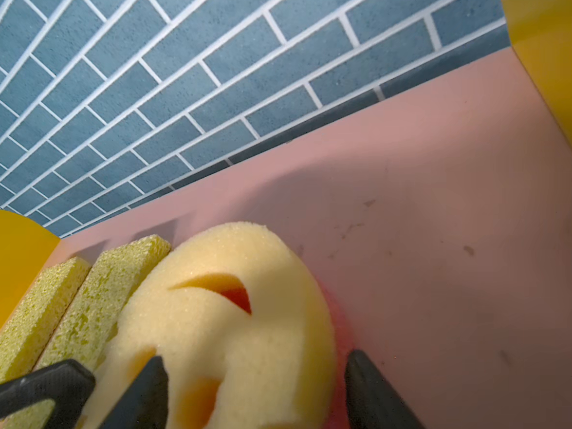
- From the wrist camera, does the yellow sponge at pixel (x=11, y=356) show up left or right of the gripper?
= left
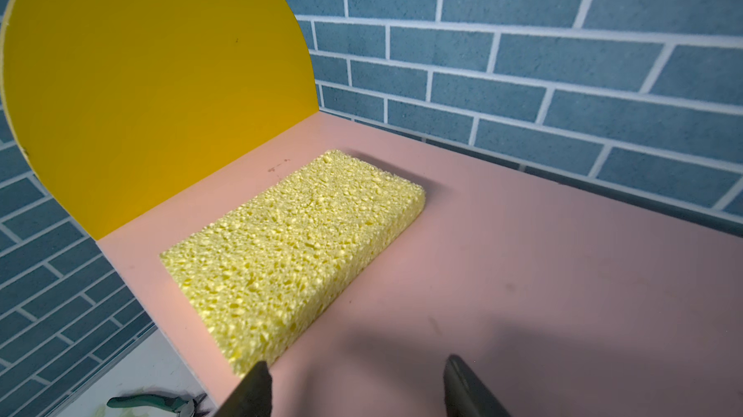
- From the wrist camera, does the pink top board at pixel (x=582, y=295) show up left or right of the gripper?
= right
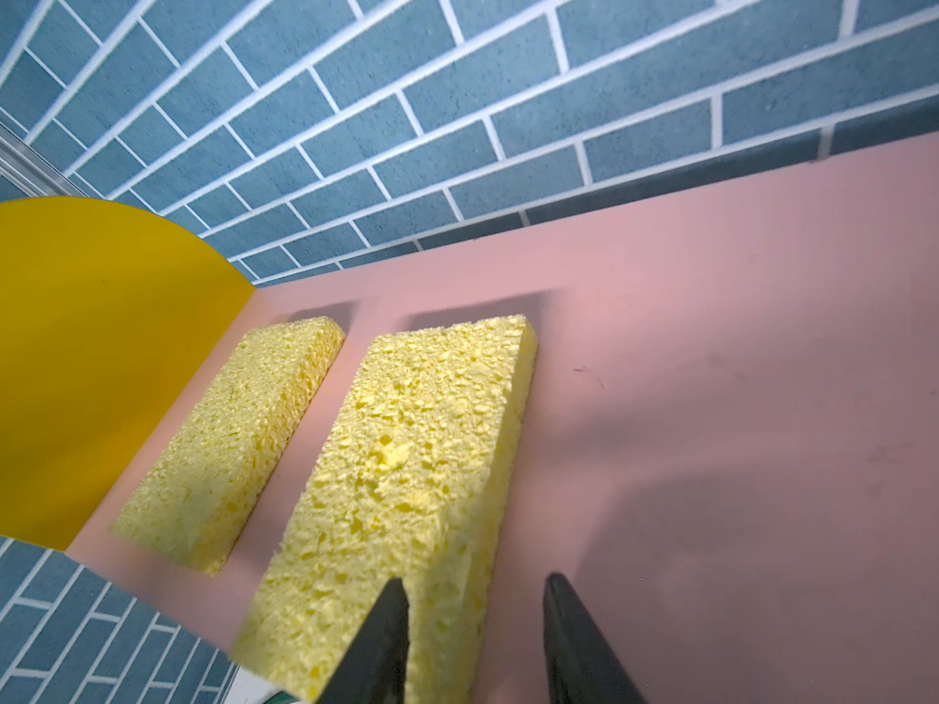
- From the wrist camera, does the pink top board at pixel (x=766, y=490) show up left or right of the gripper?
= right
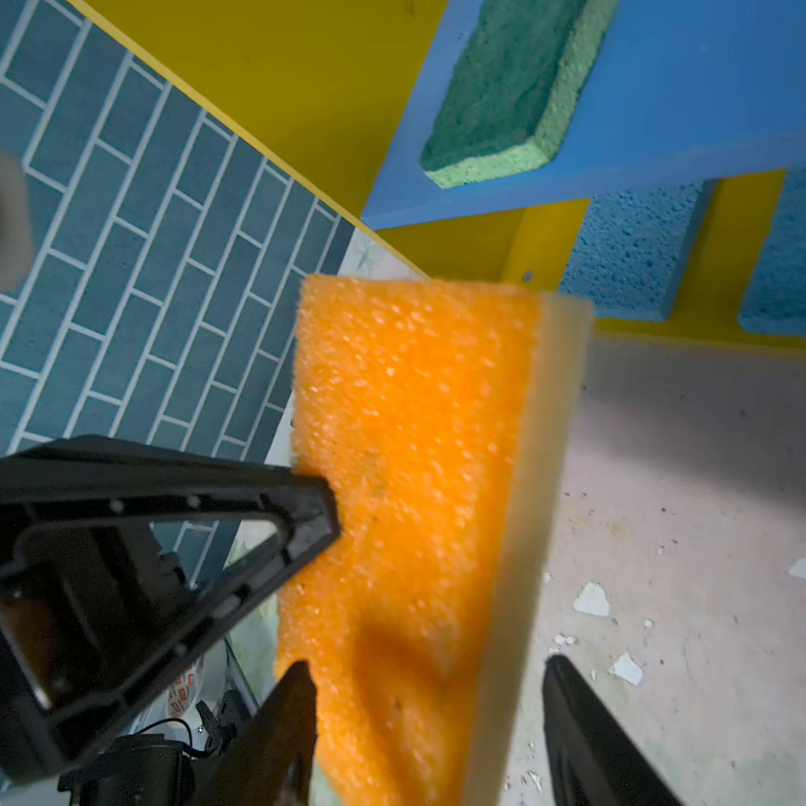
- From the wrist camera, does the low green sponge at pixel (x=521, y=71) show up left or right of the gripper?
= right
